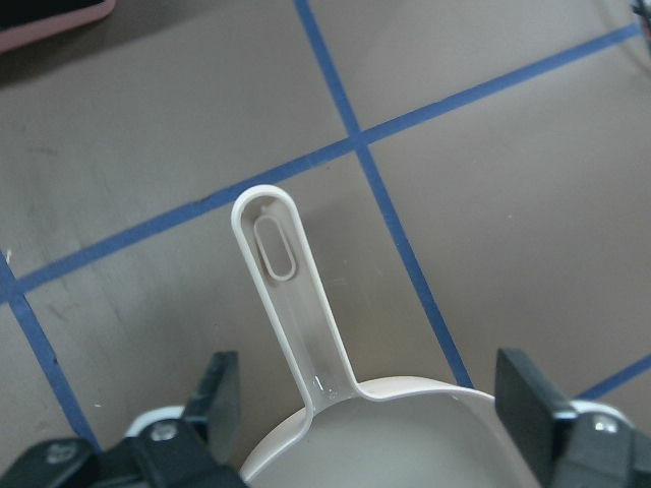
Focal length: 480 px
What's the z-distance of point x=307, y=168 from the camera (metres)? Digits only.
0.322
Estimate depth: point x=90, y=147. Use metres. Digits only.
0.301
Work out how far point x=305, y=112 is from the camera's viewpoint. Use metres. Digits only.
0.322
